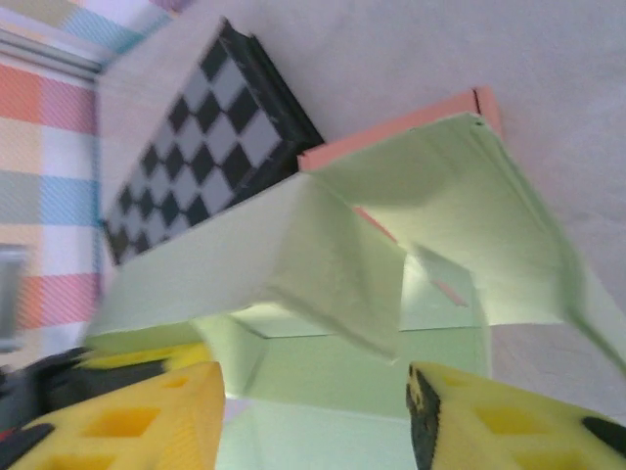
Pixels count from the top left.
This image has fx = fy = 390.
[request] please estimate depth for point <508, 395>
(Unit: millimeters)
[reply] 71
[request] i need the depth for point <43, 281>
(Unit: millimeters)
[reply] 655
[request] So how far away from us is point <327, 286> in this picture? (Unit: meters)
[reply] 0.101
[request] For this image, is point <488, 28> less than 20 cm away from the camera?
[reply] No.
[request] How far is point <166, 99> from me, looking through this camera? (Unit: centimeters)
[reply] 54.4
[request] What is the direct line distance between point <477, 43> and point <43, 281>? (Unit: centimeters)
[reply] 72.4
